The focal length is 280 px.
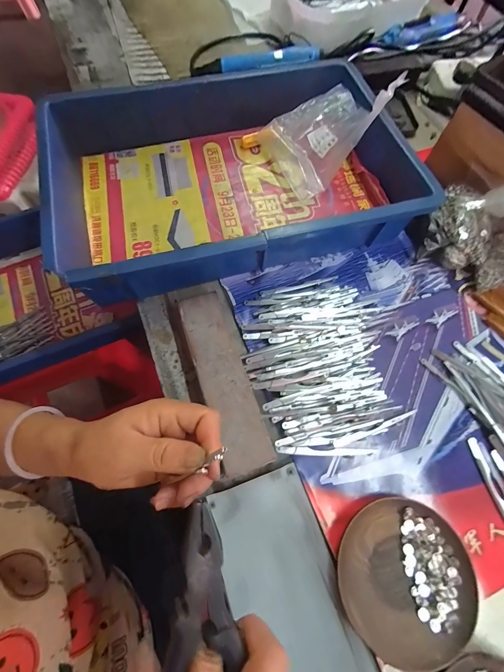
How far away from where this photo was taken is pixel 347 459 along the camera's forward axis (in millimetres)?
283

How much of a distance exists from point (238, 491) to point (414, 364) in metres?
0.238

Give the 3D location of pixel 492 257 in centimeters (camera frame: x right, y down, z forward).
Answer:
(29.6, -9.7, 34.8)

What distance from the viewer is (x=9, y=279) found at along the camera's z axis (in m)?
0.540

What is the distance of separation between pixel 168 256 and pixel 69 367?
34.6cm

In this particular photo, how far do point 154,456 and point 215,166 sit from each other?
16.07 inches

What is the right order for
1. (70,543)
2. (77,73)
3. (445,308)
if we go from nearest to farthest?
(70,543) < (445,308) < (77,73)

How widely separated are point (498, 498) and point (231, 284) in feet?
1.170

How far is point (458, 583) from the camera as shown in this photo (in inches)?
9.48

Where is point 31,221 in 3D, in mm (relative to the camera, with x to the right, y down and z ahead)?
(-404, -210, 517)

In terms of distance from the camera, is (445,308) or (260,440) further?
(445,308)

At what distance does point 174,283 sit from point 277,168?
25.3 centimetres

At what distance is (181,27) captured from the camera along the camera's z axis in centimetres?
56.6

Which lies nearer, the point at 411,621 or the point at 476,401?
the point at 411,621

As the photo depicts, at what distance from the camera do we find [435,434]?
0.298 meters

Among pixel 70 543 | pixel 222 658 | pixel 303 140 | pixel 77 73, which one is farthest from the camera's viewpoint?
pixel 77 73

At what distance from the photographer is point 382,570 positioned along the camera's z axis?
0.249 metres

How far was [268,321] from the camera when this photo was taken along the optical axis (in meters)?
0.325

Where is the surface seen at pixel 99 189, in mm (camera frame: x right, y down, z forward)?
(-214, -206, 395)

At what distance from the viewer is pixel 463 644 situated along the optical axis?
226 mm

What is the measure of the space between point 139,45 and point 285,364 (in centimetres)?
69.1

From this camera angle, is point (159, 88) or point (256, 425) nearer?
point (256, 425)

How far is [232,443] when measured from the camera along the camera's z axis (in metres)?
0.258
